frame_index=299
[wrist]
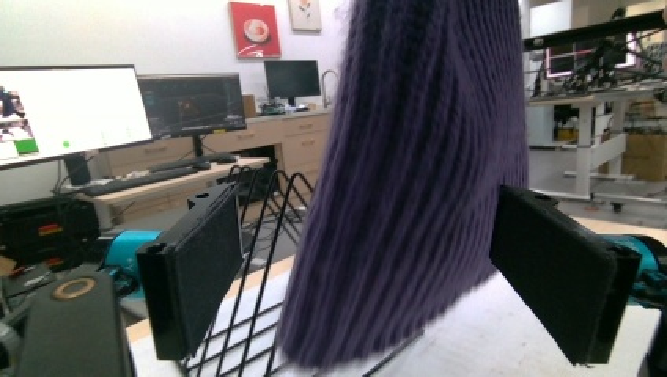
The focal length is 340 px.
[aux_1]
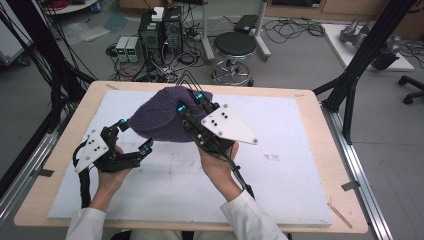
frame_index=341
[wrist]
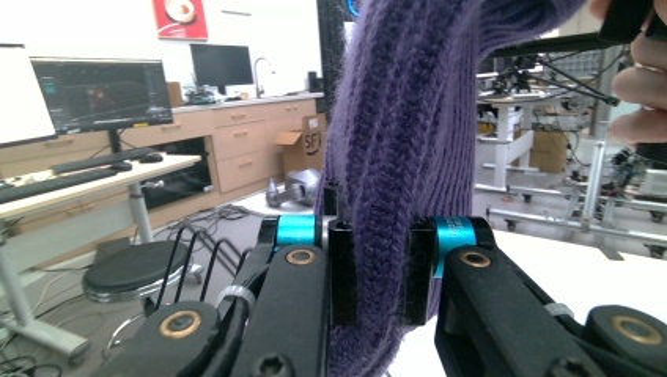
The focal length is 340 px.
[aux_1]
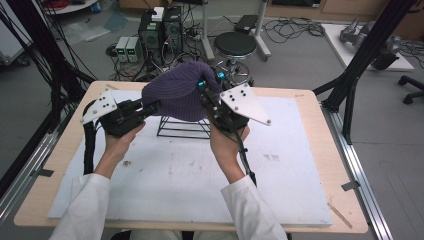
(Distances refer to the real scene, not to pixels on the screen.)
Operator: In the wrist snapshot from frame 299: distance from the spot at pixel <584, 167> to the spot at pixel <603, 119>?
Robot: It's about 53 cm.
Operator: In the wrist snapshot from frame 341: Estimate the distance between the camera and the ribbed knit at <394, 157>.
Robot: 8 cm or so.
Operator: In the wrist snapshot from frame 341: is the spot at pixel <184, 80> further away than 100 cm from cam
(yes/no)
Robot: Yes.
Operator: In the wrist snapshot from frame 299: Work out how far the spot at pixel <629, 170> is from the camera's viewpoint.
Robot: Around 286 cm.
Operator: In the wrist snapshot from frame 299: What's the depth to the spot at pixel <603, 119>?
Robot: Estimated at 279 cm.
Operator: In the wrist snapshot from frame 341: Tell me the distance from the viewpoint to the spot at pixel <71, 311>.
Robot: I'd estimate 162 cm.
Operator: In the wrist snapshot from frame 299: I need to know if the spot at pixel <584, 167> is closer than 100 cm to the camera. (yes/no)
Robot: No.
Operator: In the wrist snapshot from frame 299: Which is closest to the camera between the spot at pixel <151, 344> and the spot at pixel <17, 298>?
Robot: Looks like the spot at pixel <151, 344>.
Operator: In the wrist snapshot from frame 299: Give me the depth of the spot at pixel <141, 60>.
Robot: Estimated at 286 cm.
